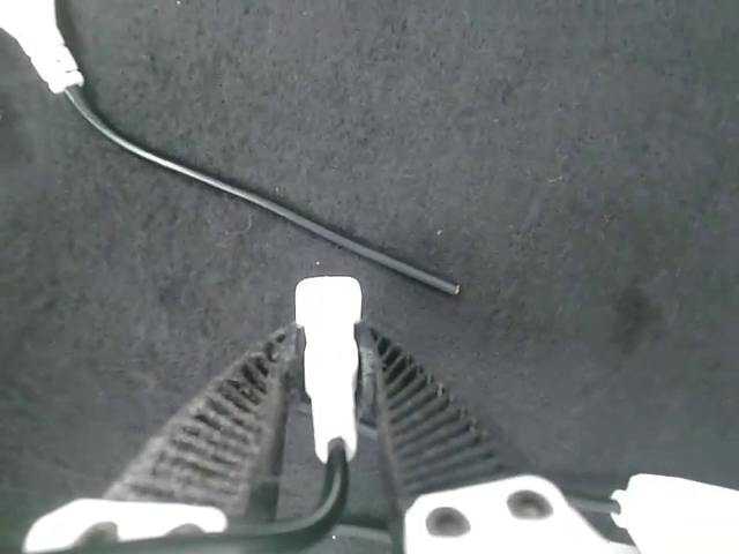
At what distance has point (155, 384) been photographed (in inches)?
6.65

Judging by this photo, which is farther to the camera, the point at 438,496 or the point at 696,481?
the point at 696,481

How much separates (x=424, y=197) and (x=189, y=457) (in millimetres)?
105

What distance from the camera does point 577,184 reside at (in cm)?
16.4

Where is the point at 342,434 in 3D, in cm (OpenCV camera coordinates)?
(-0.4, 3.6, 11.3)

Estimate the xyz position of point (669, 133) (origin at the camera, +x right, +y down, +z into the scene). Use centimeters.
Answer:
(9.5, -4.2, 16.3)

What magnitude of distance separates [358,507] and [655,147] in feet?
0.49

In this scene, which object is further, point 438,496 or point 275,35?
point 275,35

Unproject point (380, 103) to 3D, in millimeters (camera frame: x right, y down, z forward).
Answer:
(5, -50, 159)

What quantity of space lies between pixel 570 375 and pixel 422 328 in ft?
0.17

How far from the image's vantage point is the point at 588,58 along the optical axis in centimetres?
15.9

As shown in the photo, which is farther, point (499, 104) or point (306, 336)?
point (499, 104)

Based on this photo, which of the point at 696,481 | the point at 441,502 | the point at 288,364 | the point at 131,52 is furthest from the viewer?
the point at 696,481

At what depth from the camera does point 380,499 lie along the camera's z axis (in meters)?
0.18

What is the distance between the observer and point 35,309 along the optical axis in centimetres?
16.5

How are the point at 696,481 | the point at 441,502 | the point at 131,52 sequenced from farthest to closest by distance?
1. the point at 696,481
2. the point at 131,52
3. the point at 441,502

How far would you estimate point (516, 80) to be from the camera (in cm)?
16.0

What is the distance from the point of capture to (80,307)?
16.5 cm

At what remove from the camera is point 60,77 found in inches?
5.90

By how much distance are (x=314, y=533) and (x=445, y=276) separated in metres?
0.10

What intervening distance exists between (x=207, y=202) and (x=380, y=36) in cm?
7.2

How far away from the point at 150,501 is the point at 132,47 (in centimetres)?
13.1

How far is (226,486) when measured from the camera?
0.08 metres
